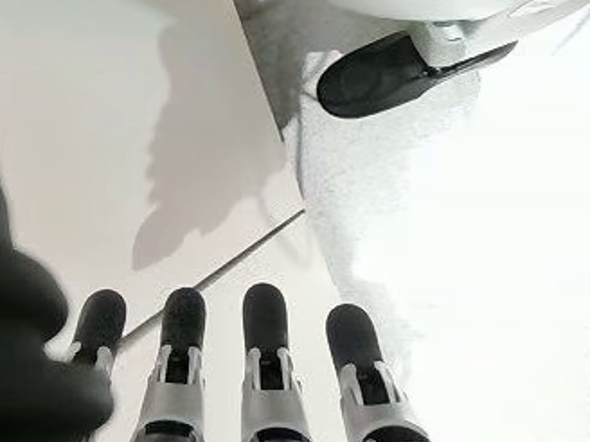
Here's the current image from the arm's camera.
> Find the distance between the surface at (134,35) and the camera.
About 274 mm
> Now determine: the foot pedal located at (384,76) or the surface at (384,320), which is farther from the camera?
The surface at (384,320)
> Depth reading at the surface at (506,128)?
About 574 mm
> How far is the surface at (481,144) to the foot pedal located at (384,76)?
About 117 mm
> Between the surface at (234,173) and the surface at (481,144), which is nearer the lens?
The surface at (234,173)
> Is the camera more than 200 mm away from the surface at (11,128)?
No
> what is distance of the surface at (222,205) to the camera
About 330 mm
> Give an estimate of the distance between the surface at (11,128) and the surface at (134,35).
About 129 mm
